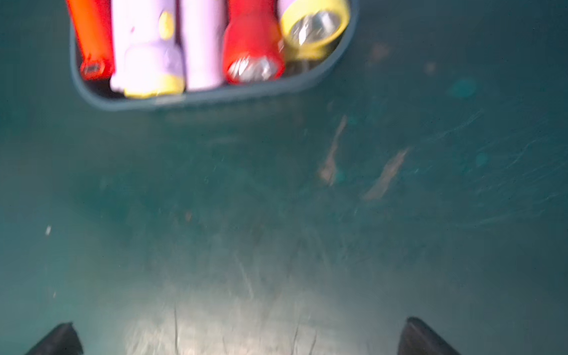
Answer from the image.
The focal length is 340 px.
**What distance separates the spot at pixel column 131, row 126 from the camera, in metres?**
around 0.330 metres

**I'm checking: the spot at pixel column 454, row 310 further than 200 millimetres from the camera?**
yep

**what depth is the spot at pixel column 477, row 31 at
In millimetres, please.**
around 300 millimetres

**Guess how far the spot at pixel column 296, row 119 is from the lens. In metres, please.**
around 0.311 metres

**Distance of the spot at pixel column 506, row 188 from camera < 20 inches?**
yep

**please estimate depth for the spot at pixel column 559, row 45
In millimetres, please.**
around 294 millimetres

